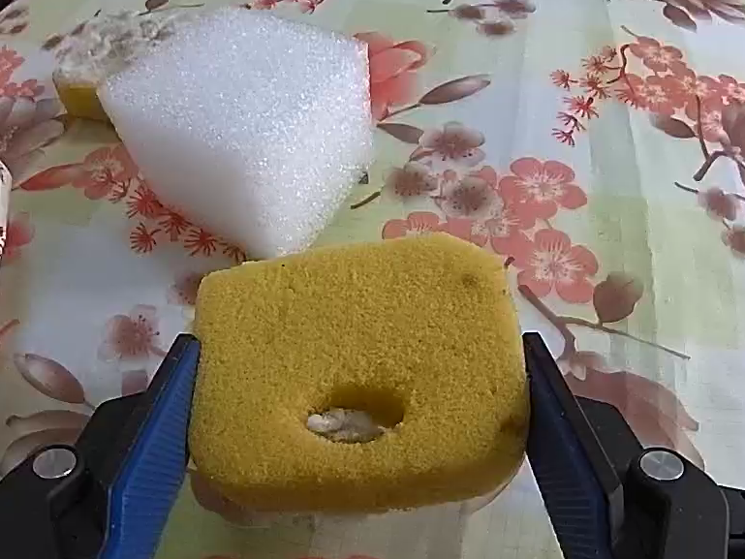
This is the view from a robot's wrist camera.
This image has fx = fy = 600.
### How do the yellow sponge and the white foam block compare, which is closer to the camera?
The yellow sponge sits closer.

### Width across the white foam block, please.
It's about 8.0 centimeters across.

